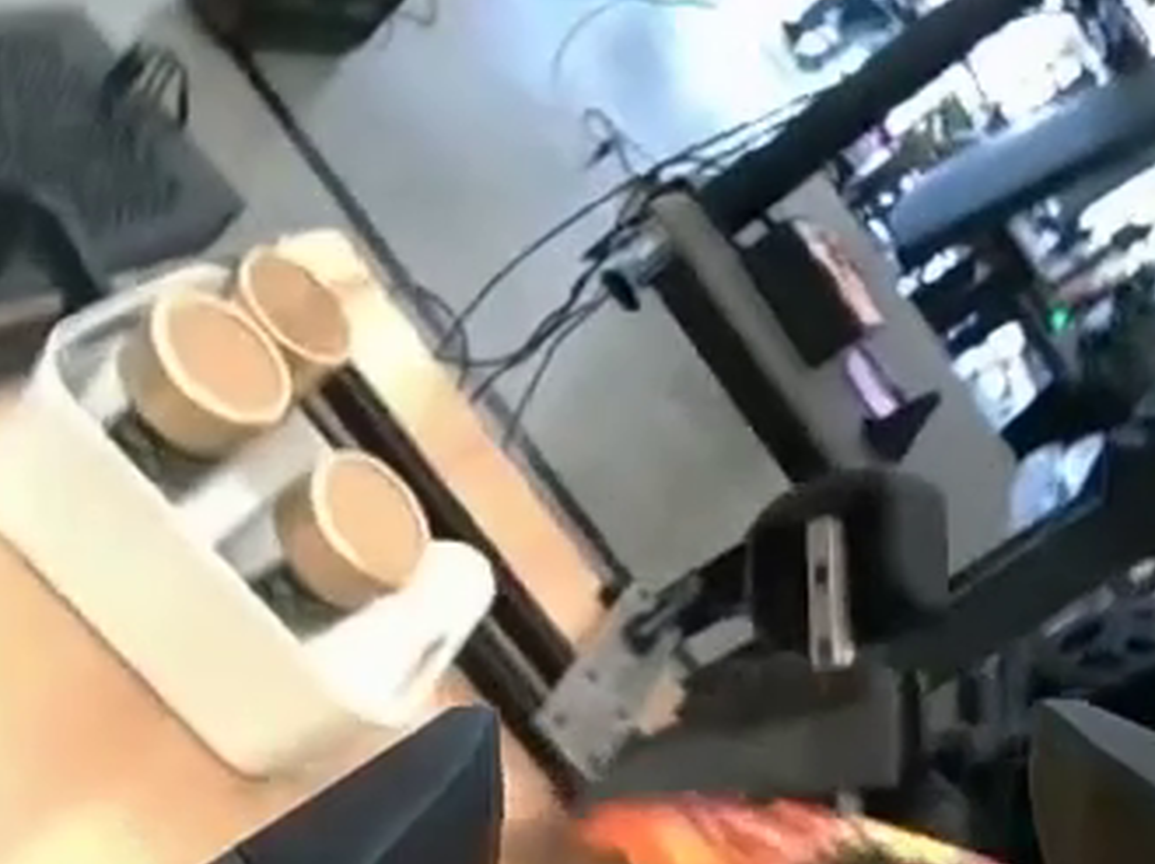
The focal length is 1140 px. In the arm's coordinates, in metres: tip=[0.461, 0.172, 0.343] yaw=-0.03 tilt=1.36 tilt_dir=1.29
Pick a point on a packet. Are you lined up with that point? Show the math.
Packet: pixel (747, 851)
Spot straight below the gripper: below the picture
Error right in the picture ~ 0.066 m
Error up in the picture ~ 0.051 m
Picture right, in the arm's axes = (cos(yaw), sin(yaw)) = (cos(-0.03), sin(-0.03)) = (1.000, -0.030)
Picture up, in the arm's axes = (-sin(yaw), cos(yaw)) = (0.030, 1.000)
Move = error right * picture right + error up * picture up = 0.066 * (1.000, -0.030) + 0.051 * (0.030, 1.000) = (0.068, 0.049) m
Target = tip + move = (0.461, 0.172) + (0.068, 0.049) = (0.529, 0.221) m
Distance to move = sqrt(0.068**2 + 0.049**2) = 0.084 m
Lined up (within 0.02 m)? 0.084 >= 0.02, so no
